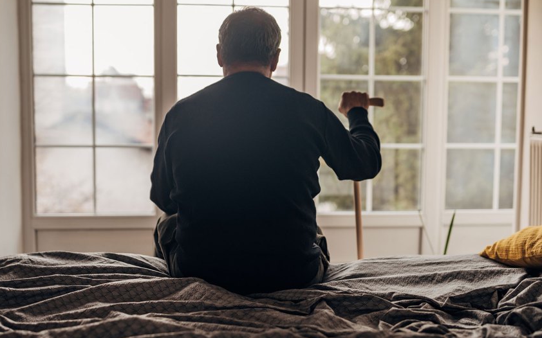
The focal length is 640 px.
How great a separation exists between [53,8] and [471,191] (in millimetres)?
2737

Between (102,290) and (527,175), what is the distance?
2410 millimetres

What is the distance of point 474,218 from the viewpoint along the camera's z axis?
3961 millimetres

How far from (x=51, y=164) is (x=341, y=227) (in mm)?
1758

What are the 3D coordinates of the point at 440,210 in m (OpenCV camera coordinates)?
(1.04, 0.25, 3.93)

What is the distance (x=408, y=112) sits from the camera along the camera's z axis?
12.8 feet

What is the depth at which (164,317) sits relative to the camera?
1376mm

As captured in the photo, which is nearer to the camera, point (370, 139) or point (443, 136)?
point (370, 139)

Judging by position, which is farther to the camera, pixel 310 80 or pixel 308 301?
pixel 310 80

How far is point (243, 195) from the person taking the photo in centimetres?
163

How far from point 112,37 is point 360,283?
8.30 feet

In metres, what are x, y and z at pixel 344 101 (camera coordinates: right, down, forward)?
(0.24, -0.22, 2.07)

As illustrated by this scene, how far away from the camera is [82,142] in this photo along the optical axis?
12.2 ft

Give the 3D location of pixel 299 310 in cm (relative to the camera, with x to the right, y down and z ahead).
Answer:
(6, 33, 148)

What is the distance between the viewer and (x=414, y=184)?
3.95m

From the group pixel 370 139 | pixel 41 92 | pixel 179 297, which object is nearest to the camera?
pixel 179 297

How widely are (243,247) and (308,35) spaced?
2.36 m

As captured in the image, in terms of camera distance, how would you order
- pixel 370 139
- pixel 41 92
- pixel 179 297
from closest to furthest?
pixel 179 297 → pixel 370 139 → pixel 41 92

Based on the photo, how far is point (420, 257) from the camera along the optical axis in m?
2.03

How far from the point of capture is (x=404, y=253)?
3945 mm

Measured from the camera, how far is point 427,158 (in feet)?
12.8

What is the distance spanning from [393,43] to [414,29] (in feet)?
0.50

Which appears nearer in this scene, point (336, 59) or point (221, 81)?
point (221, 81)
